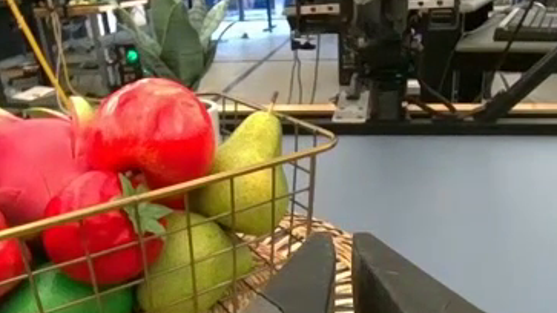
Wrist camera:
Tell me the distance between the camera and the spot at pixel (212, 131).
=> Maybe 349 mm.
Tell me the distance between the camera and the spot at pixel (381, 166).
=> Maybe 633 mm.
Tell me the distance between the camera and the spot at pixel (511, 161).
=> Maybe 613 mm.
